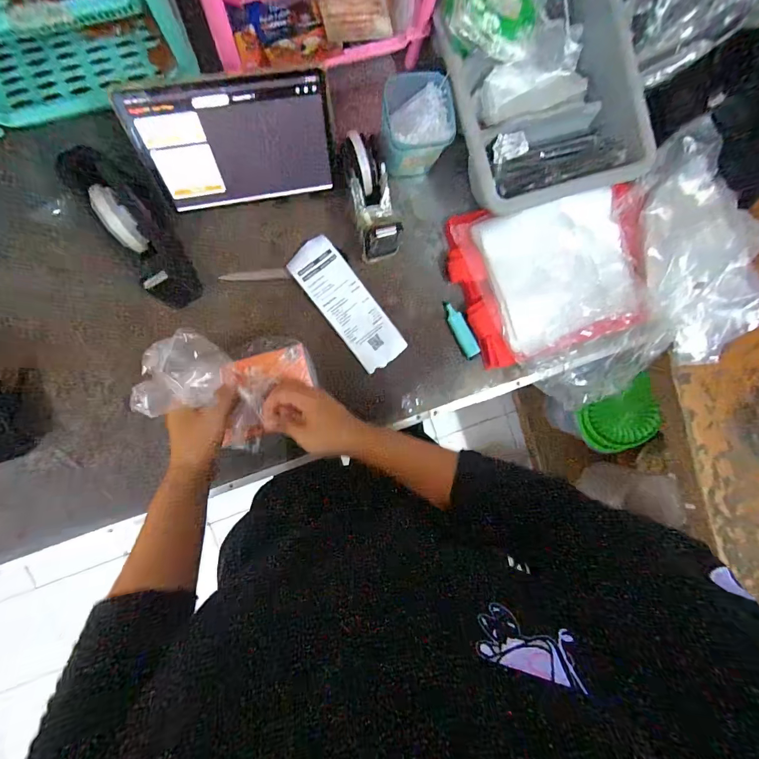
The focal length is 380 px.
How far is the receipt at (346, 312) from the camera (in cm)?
60.5
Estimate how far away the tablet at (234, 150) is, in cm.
51.1
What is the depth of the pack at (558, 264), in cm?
62.9
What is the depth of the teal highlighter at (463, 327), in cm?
63.1
